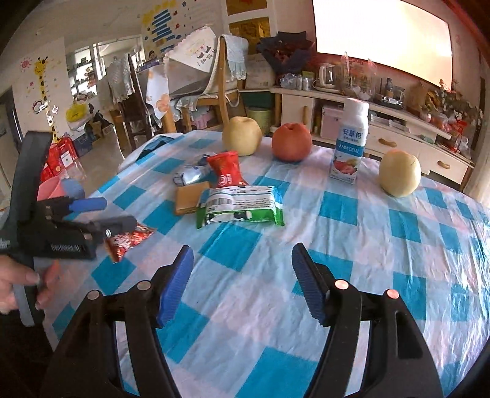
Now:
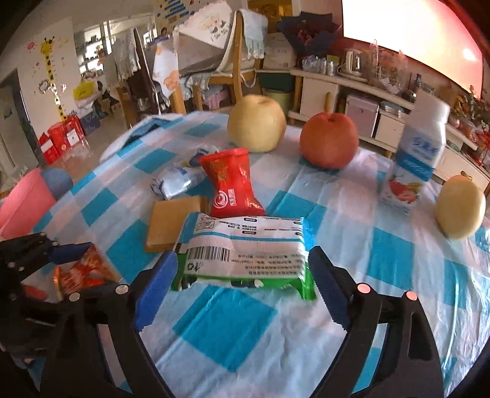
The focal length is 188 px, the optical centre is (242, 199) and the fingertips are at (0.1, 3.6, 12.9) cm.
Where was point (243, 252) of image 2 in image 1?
[239, 200]
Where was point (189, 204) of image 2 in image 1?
[202, 186]
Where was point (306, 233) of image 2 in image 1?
[276, 193]
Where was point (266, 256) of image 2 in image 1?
[252, 201]
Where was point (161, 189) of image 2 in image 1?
[182, 178]
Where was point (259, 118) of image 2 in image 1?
[244, 131]
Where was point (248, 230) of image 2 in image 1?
[241, 191]
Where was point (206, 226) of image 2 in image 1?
[216, 191]
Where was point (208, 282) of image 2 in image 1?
[220, 219]
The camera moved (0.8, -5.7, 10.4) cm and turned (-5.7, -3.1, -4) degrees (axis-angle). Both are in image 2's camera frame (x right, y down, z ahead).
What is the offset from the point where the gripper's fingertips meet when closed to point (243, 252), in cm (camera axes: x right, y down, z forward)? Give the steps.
In image 1: (239, 200)
Lens distortion: small
Corrected for the turn = (239, 200) rotated by (5.7, 3.1, 4) degrees = (250, 181)
Disparity in y = 181 - 252 = -71 px
Pixels from centre = 181 - 199 = -18 px
Depth = (focal length * move down - pixels from centre * move ahead) / disparity = (188 * (-5.7) - (-18) * 10.4) / (-71) = (-1071.6 - (-187.2)) / (-71) = -884.4 / (-71) = 12.5 cm
Right of the camera = (x - centre x) * depth / focal length = (243 - 242) * 12.5 / 188 = 0.1 cm
Down from the camera = (y - centre y) * depth / focal length = (252 - 199) * 12.5 / 188 = 3.5 cm
From the fingertips = (right, down, depth) - fingertips = (0.1, 3.5, 12.5) - (0.1, 3.6, 12.9) = (0.0, -0.1, -0.4) cm
Would the fingertips close on that exact spot? yes
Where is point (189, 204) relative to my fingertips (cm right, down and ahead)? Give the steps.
In image 1: (202, 186)
Lens distortion: small
Corrected for the turn = (202, 186) rotated by (5.7, 3.1, 4) degrees = (214, 165)
Disparity in y = 165 - 204 = -39 px
Pixels from centre = 165 - 199 = -34 px
Depth = (focal length * move down - pixels from centre * move ahead) / disparity = (188 * (-5.7) - (-34) * 10.4) / (-39) = (-1071.6 - (-353.6)) / (-39) = -718 / (-39) = 18.4 cm
Right of the camera = (x - centre x) * depth / focal length = (189 - 242) * 18.4 / 188 = -5.2 cm
Down from the camera = (y - centre y) * depth / focal length = (204 - 199) * 18.4 / 188 = 0.5 cm
From the fingertips = (right, down, depth) - fingertips = (-5.2, 0.5, 18.4) - (0.1, 3.6, 12.9) = (-5.3, -3.1, 5.5) cm
Would the fingertips close on that exact spot? no
